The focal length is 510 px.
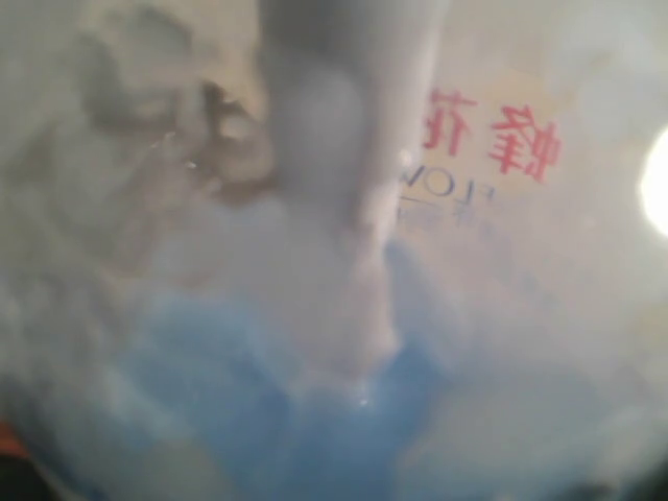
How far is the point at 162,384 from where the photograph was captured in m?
0.207

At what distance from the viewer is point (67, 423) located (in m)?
0.189

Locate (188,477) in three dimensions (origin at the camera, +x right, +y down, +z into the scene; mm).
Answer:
(-53, 90, 190)

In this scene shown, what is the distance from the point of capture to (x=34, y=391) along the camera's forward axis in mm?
192

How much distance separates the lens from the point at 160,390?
205 millimetres

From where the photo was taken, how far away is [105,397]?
0.198m

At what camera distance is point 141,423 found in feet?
0.644

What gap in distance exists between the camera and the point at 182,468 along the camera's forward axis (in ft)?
0.627

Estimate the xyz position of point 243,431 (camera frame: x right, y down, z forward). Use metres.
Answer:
(-0.035, 0.079, 0.205)

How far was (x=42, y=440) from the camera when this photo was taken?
0.183 meters

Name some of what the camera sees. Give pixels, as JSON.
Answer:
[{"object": "bottle", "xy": [480, 262]}]
